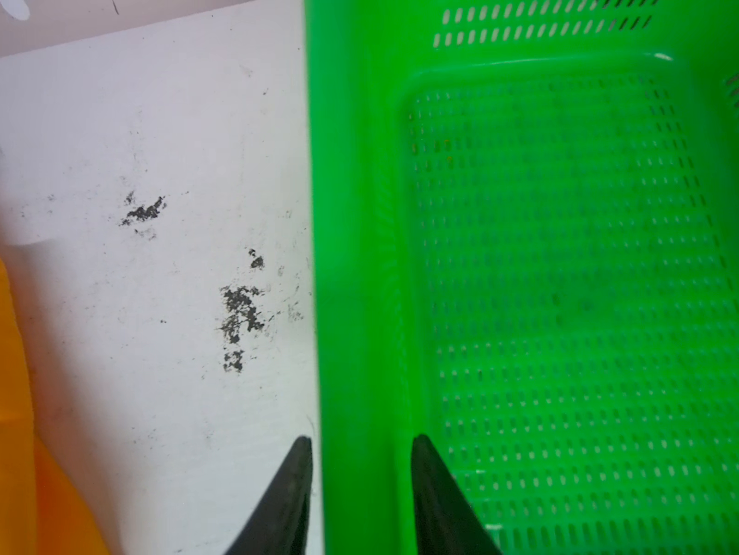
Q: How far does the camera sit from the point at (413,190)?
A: About 18.2 centimeters.
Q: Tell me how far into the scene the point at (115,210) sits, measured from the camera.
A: About 19.3 centimeters.
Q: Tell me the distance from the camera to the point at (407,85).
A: About 19.1 centimeters.
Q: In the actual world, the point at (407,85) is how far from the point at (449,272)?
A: About 11.2 centimeters.
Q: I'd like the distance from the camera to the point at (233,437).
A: About 16.7 centimeters.
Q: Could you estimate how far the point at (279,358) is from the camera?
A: About 17.5 centimeters.
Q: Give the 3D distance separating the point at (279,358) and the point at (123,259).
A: About 11.4 centimeters.
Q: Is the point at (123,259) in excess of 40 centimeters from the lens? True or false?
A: False.
